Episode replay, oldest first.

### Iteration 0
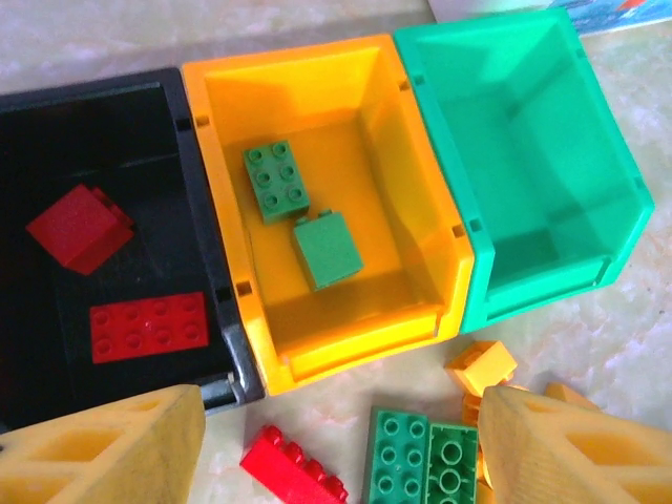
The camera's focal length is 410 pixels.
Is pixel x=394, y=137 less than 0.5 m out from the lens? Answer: yes
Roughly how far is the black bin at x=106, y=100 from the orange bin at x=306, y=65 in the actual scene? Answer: Around 0.107 m, point to point.
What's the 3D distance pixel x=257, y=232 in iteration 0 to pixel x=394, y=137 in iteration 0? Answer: ~0.108 m
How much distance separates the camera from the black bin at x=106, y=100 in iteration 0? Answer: Looks like 0.210 m.

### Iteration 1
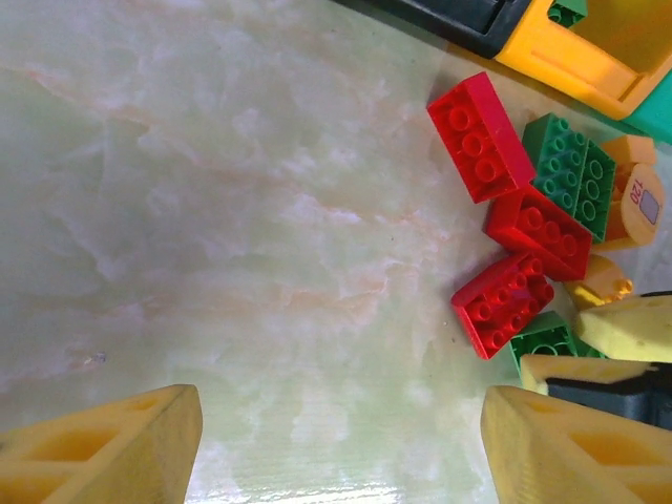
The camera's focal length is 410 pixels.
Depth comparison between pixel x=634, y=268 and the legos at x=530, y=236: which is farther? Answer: Pixel x=634, y=268 is further.
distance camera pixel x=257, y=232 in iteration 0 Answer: Somewhere near 0.277 m.
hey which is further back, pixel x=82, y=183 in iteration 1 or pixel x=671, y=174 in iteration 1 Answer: The more distant is pixel x=671, y=174 in iteration 1.
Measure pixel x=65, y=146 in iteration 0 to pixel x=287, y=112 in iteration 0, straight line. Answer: Around 0.132 m.
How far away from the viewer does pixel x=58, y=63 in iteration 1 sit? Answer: It's about 0.156 m away.
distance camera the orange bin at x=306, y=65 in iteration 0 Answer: Roughly 0.231 m.
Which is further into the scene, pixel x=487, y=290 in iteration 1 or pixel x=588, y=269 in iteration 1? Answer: It would be pixel x=588, y=269 in iteration 1.
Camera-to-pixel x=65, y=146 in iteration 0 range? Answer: The camera is 0.236 m from pixel x=65, y=146 in iteration 0.
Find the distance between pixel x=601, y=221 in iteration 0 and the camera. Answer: The camera is 0.268 m from pixel x=601, y=221 in iteration 0.
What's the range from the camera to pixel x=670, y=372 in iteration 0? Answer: Maybe 0.307 m.
